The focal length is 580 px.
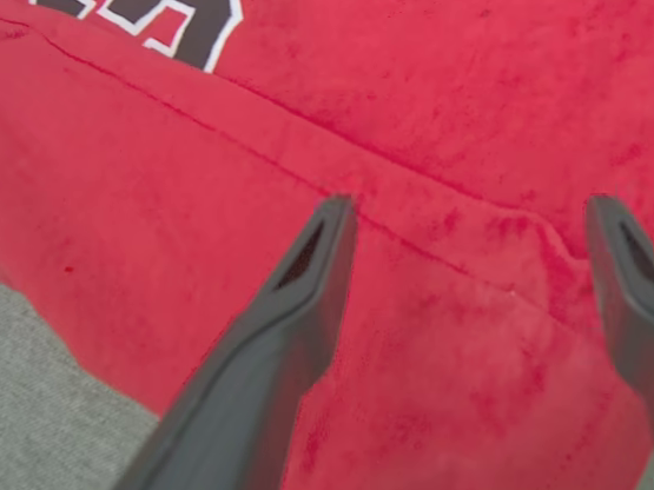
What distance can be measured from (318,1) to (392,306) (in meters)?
0.096

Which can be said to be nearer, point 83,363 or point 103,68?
point 83,363

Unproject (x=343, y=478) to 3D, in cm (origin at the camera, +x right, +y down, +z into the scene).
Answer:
(0.4, 5.1, 13.4)

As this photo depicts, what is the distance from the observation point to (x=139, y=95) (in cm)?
17.7

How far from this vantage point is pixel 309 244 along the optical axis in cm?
9.8

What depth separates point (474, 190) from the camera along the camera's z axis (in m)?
0.143

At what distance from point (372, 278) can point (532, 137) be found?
55mm

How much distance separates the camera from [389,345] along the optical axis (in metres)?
0.140

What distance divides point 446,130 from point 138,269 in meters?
0.085

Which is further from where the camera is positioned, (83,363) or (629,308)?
(83,363)

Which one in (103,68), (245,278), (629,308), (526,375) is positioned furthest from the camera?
(103,68)

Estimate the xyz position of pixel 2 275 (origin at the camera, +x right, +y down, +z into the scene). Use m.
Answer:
(-0.082, 0.007, 0.171)

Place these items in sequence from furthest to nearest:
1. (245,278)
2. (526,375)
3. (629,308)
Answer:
1. (245,278)
2. (526,375)
3. (629,308)

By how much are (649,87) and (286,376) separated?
119mm

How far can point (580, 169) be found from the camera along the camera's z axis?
13.6 centimetres

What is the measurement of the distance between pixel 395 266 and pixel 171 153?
70 millimetres

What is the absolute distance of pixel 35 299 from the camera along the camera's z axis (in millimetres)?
163

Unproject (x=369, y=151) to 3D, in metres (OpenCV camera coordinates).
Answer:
(0.011, -0.025, 0.152)

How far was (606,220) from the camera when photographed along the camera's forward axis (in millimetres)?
91

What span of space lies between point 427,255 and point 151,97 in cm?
9.3

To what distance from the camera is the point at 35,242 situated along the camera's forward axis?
0.168m

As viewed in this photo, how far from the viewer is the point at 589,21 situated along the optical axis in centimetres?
14.4

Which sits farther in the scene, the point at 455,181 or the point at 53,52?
the point at 53,52
